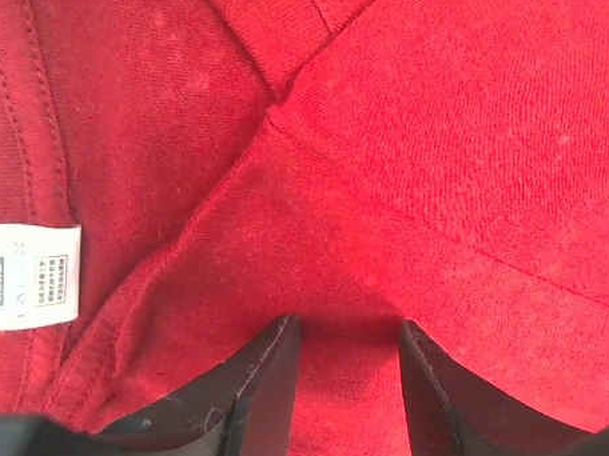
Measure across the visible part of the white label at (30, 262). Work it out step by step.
Physical size ≈ 2.5 cm
Edges: (30, 226), (30, 328)
Size in the image = 328 − 226 = 102 px
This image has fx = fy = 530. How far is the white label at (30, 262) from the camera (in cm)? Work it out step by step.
Depth = focal length × physical size ÷ size in the image = 530 × 2.5 ÷ 102 = 13.0 cm
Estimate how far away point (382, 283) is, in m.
0.146
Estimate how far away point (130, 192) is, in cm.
12.9
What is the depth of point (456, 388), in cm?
9.3
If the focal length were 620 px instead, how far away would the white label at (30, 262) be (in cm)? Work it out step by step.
Depth = focal length × physical size ÷ size in the image = 620 × 2.5 ÷ 102 = 15.2 cm
